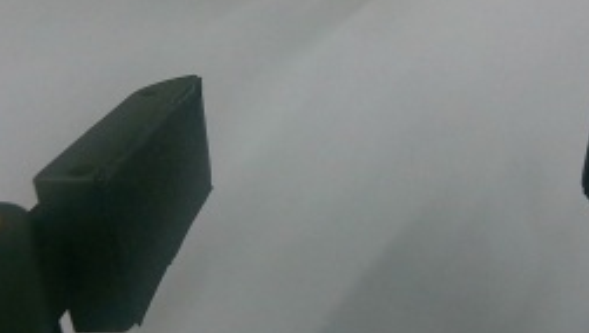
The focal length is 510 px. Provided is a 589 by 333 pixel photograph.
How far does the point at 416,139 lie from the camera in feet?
0.504

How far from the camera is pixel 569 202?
0.429 feet

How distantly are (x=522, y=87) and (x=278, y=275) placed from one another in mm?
94

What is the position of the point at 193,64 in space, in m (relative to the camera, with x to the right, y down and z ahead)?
(-0.037, -0.039, 0.196)

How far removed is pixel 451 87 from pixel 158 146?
0.106 meters

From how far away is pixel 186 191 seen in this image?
97 millimetres

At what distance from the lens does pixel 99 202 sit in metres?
0.075

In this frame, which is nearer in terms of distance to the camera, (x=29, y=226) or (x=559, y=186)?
(x=29, y=226)

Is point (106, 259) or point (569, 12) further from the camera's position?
point (569, 12)

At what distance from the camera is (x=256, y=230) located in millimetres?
152

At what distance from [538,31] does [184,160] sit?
0.131m

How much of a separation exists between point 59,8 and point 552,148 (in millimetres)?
214

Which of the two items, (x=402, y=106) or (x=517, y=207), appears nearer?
(x=517, y=207)

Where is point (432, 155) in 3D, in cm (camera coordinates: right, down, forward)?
(4.2, -0.3, 14.9)

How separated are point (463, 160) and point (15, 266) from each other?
115mm

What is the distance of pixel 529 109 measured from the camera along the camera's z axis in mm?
148

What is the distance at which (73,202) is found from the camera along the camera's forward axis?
0.075 meters

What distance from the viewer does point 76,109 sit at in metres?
0.199

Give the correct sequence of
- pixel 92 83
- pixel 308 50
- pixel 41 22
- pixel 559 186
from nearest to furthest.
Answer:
pixel 559 186, pixel 308 50, pixel 92 83, pixel 41 22

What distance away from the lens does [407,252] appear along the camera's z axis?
13.7 centimetres

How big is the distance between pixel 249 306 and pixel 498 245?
0.068 meters

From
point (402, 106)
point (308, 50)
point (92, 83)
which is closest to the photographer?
point (402, 106)

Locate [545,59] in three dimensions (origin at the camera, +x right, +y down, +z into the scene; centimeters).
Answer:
(8.3, -3.5, 15.6)
